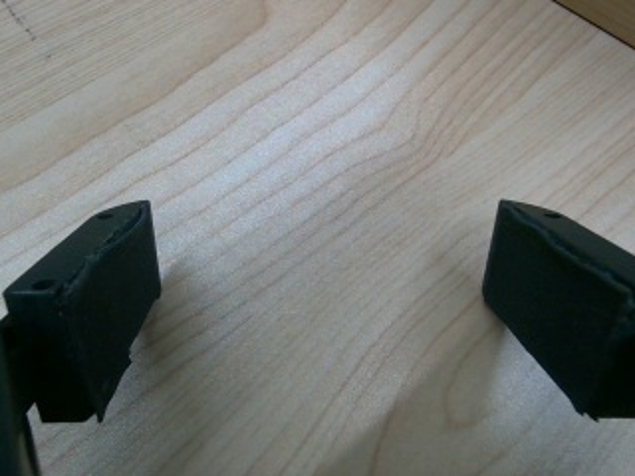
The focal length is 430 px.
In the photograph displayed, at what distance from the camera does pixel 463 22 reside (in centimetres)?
14.2

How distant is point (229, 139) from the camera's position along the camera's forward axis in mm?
117

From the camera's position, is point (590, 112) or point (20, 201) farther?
point (590, 112)

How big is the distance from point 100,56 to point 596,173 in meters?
0.15

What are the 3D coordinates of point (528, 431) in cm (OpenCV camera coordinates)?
(4.4, 4.0, 9.1)

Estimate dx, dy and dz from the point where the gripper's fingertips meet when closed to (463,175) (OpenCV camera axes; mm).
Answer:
(35, -19, 5)

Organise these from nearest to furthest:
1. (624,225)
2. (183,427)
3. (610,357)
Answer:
(610,357) < (183,427) < (624,225)

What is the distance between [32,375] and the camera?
6.1 centimetres

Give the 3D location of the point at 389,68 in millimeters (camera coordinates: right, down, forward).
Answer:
(22, -51, 132)

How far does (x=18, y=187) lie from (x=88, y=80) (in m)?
0.04

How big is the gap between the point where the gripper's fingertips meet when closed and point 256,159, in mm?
31

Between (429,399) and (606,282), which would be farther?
(429,399)

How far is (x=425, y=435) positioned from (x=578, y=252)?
0.155ft

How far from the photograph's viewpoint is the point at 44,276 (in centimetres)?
6.1

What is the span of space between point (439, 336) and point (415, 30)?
0.10 meters

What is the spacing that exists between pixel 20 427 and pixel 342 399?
0.06 m

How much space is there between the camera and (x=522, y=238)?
0.08 m

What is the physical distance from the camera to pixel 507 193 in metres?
0.12

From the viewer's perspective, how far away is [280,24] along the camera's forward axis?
5.40 inches

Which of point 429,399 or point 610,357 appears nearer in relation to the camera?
point 610,357

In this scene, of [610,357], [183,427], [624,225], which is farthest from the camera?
[624,225]

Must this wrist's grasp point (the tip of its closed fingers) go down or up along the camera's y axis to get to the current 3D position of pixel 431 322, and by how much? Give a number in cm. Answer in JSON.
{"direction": "down", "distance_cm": 1.7}

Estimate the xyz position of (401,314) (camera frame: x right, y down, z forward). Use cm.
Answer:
(1.9, 1.8, 10.0)

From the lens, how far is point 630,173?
0.12 metres

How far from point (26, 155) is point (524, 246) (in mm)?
122

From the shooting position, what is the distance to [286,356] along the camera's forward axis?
0.10 metres

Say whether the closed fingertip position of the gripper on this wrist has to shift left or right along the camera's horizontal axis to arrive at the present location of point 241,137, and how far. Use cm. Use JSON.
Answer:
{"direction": "left", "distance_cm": 2.5}
